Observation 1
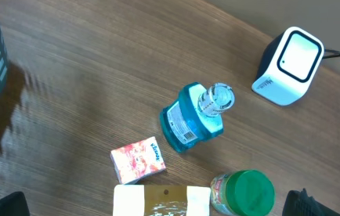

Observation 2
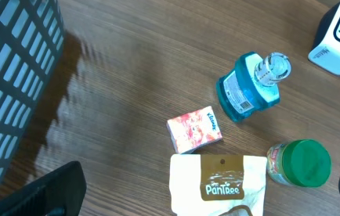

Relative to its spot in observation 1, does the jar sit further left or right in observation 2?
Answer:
Right
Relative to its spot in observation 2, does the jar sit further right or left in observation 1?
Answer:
Left
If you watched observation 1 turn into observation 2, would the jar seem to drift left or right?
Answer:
Right
